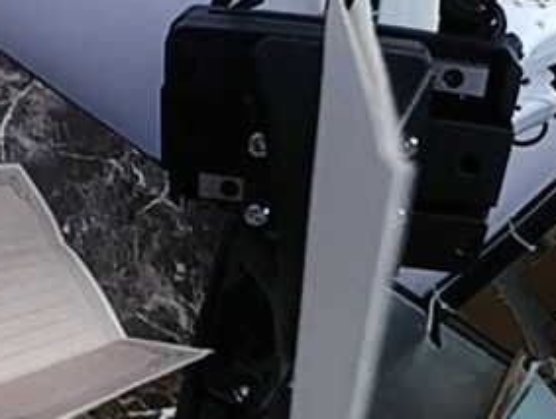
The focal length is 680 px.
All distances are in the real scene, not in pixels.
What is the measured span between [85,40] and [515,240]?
1.734ft

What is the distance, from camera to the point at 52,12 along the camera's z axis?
0.669 m

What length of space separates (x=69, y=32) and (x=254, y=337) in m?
0.378

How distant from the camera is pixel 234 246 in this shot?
0.636m

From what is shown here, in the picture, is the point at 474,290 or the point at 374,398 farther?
the point at 474,290

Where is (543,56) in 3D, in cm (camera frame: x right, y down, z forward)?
(16.3, -9.7, 39.0)

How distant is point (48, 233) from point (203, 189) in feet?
1.088

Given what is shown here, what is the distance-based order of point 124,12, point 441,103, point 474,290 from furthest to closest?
point 474,290, point 124,12, point 441,103

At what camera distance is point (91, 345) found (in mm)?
456

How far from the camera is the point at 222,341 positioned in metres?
0.534

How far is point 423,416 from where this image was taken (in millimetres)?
647

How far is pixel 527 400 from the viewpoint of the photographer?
77.1cm

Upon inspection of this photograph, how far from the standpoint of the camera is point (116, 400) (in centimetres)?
43.7

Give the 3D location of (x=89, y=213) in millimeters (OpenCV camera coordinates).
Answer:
(-157, 3, 550)

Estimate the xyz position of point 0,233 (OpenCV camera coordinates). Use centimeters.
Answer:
(-20.3, 1.6, 46.6)

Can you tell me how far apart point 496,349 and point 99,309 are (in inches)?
22.60

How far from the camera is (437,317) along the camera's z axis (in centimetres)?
79.8

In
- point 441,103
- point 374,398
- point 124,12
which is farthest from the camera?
point 124,12

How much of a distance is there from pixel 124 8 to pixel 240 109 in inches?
20.90

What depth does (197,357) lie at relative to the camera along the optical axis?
1.535ft

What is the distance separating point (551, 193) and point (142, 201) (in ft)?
1.448
